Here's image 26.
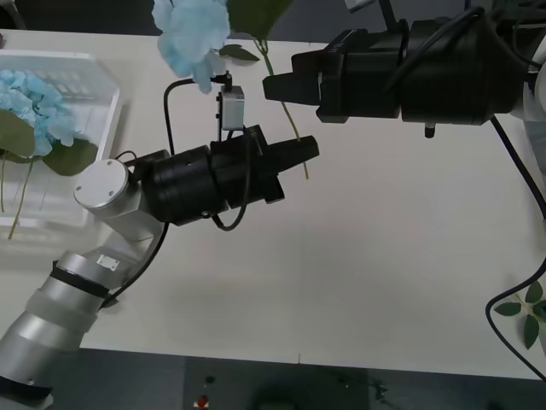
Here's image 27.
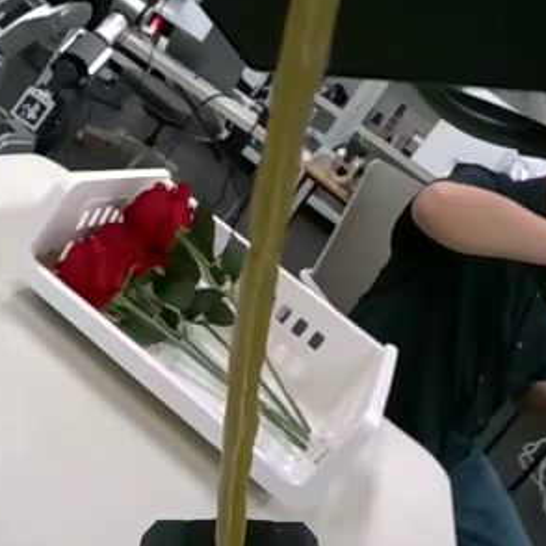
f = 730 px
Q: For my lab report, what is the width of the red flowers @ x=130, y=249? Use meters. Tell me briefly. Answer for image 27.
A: To grasp the red flowers @ x=130, y=249, the gripper must open about 0.066 m.
